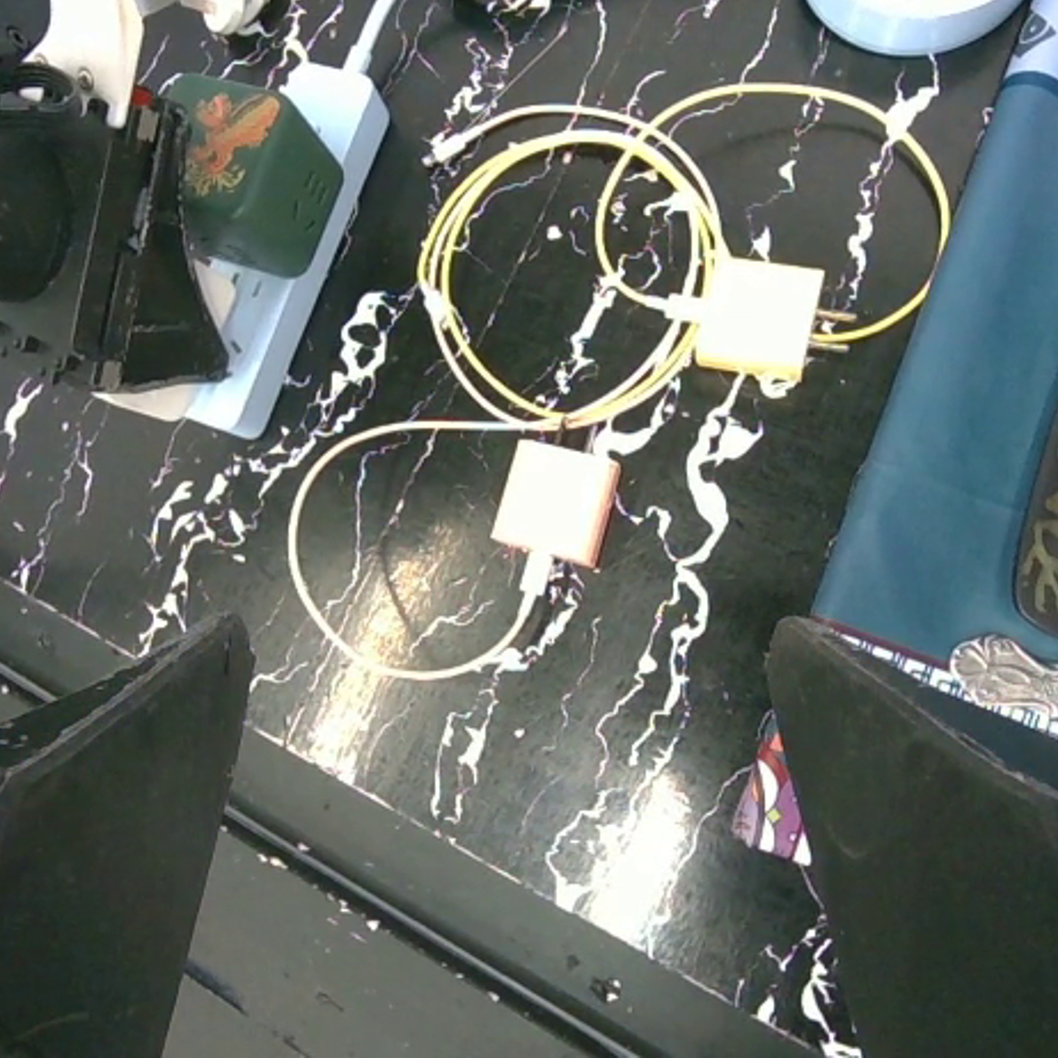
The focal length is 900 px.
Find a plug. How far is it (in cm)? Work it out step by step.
Position in the image: (557, 502)
Edge pixels: (542, 560), (570, 448)
Span in pixels = √((570 − 542)² + (560 − 448)²) = 115 px
Real span ≈ 4.5 cm
Depth = focal length × real span ÷ span in pixels = 900 × 4.5 ÷ 115 = 35.2 cm
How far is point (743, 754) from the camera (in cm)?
35.0
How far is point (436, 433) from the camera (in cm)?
39.9
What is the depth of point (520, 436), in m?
0.389
